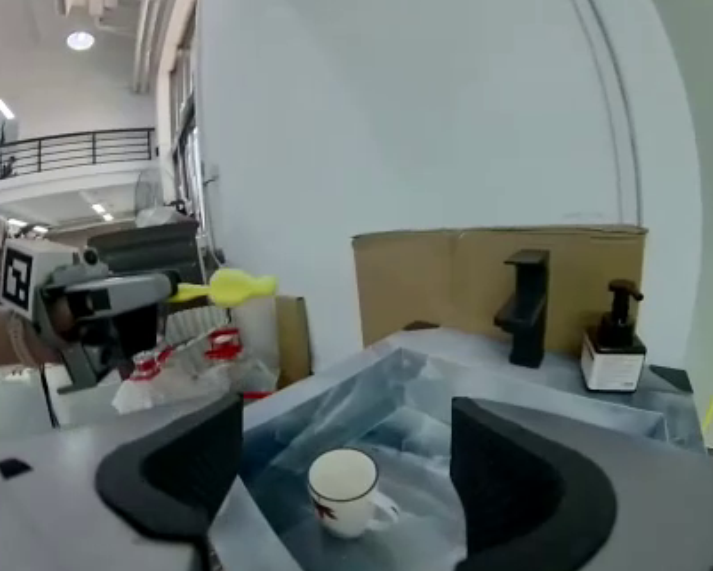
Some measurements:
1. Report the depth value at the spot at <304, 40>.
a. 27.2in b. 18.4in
a.
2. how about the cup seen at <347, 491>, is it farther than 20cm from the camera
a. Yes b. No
a.
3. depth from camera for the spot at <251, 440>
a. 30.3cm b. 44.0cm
a.
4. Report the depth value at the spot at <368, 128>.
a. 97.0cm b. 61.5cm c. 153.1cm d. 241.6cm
b.
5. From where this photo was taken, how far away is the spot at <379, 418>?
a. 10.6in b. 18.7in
b.
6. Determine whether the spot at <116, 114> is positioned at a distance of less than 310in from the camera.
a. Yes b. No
a.
